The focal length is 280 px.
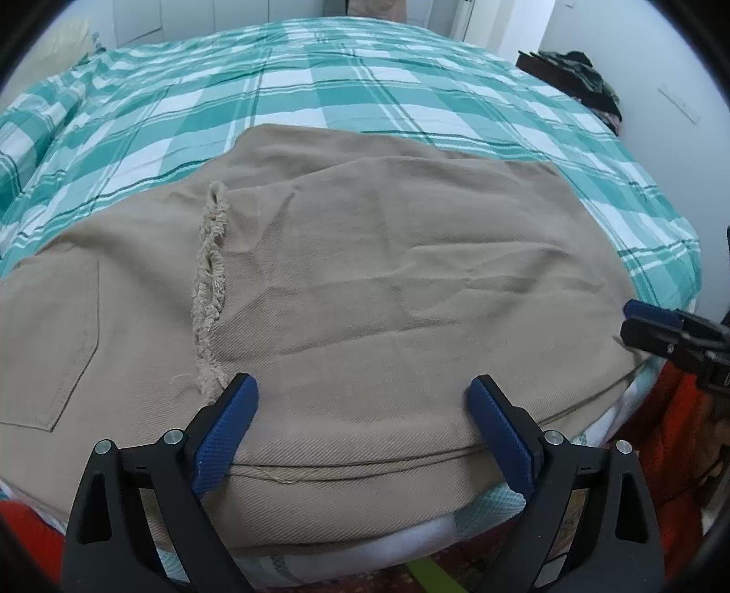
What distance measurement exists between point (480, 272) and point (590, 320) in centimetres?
7.7

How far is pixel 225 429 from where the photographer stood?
7.7 cm

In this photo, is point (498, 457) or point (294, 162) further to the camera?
point (294, 162)

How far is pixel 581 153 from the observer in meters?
0.322

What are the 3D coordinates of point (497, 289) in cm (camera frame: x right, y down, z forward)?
(6.8, -0.6, 12.9)

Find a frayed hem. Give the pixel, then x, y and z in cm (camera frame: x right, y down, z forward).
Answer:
[210,283], at (-7.5, -0.9, 12.6)

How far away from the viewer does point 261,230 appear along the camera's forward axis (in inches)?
5.57

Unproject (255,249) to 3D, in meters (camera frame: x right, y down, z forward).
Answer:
(-0.054, -0.027, 0.136)

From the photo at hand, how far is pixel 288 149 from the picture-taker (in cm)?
17.6

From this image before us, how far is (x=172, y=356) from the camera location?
10.6 centimetres

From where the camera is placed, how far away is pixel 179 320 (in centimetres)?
11.6

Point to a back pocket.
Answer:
[50, 342]

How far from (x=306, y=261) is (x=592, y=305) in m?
0.169

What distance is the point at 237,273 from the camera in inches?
5.11

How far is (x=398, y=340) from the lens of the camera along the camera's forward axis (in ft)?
0.379

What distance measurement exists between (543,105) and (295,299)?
697 mm

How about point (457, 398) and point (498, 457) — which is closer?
point (498, 457)

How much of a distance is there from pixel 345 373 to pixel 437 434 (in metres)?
0.043
